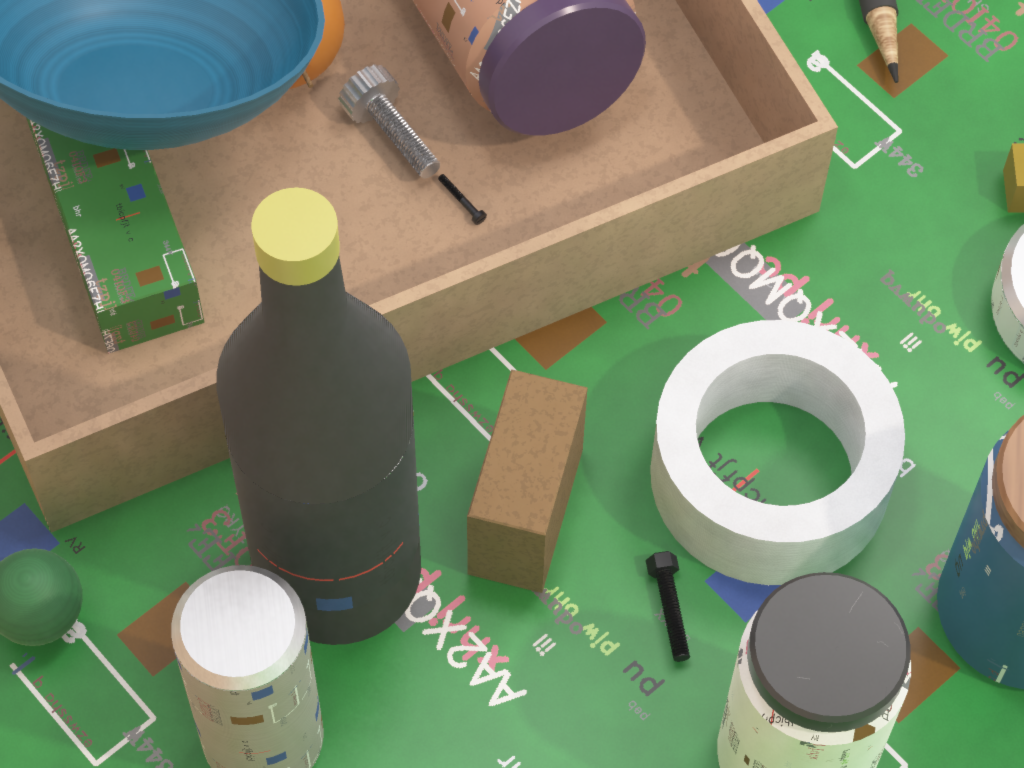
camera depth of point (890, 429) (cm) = 114.5
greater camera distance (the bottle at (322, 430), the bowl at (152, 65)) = bowl
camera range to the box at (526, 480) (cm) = 111.2
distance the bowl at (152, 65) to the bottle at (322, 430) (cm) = 31.1
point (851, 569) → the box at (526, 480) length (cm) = 16.3
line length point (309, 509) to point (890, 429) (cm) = 28.1
